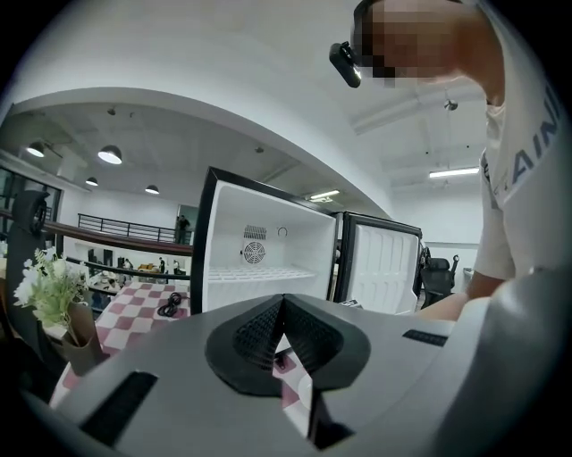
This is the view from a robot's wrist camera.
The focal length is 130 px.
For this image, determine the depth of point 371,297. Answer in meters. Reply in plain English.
It's 0.41 metres away.
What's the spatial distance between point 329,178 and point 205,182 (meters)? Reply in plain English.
I'd say 2.07 metres.
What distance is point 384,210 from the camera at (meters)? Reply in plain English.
Estimated at 3.03 metres.
